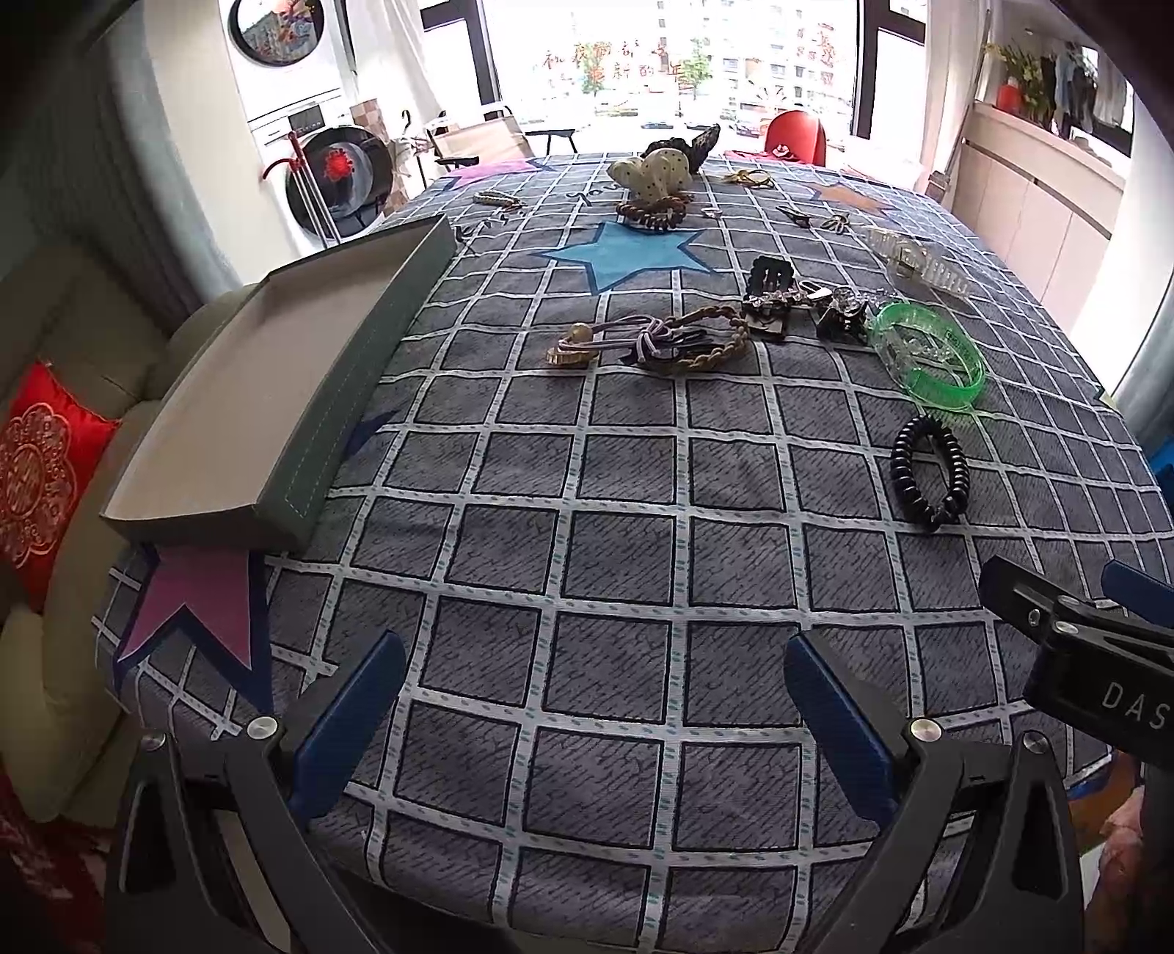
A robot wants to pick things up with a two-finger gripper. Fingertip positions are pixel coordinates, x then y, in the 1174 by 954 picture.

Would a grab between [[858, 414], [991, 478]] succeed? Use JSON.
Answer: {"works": true}

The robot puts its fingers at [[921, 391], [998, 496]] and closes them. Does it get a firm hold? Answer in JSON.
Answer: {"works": false, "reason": "misses"}

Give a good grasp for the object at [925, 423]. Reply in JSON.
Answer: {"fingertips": [[883, 417], [971, 536]]}

